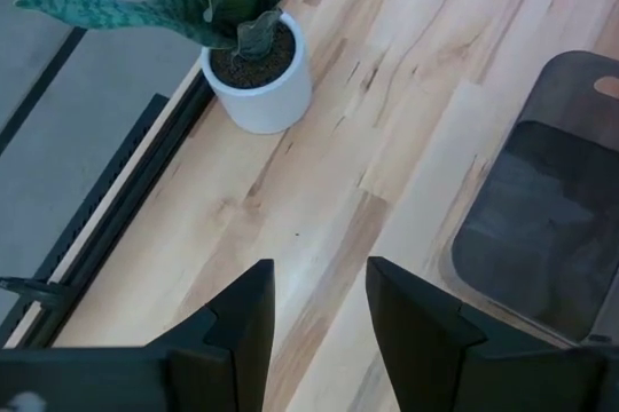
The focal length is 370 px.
Give the straight-line distance between the potted plant at pixel (248, 33) and the tool tip.
a) 20.4 cm b) 14.3 cm
a)
What's the distance between the gripper's fingertips and the white pot at pixel (265, 109)?
a) 26.1 cm b) 12.7 cm
a)
